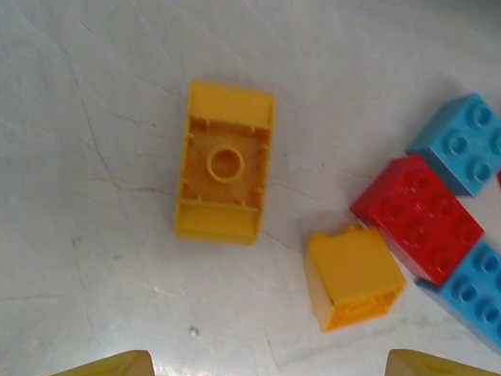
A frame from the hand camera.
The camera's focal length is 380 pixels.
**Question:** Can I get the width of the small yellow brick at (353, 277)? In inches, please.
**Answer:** approximately 1.5 inches

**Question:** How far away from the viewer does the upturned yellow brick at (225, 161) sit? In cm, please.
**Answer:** approximately 14.0 centimeters

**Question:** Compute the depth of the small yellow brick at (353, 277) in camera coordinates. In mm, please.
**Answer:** approximately 146 millimeters

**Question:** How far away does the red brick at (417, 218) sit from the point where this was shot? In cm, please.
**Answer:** approximately 15.5 centimeters

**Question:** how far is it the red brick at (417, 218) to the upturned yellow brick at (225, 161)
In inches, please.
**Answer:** approximately 3.2 inches

